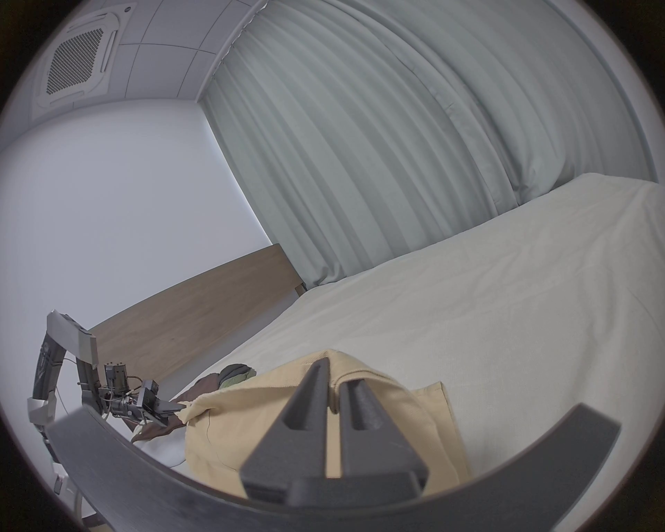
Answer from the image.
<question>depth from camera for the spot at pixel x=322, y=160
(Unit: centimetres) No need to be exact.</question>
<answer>It's about 100 centimetres away.</answer>
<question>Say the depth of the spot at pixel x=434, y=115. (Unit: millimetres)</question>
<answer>The spot at pixel x=434, y=115 sits about 635 millimetres away.</answer>
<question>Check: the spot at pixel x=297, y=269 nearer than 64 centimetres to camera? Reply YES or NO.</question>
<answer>NO</answer>
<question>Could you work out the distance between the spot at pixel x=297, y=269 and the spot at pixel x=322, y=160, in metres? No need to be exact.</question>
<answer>About 0.81 metres, straight-line.</answer>
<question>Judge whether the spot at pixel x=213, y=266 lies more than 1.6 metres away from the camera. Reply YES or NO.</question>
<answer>NO</answer>
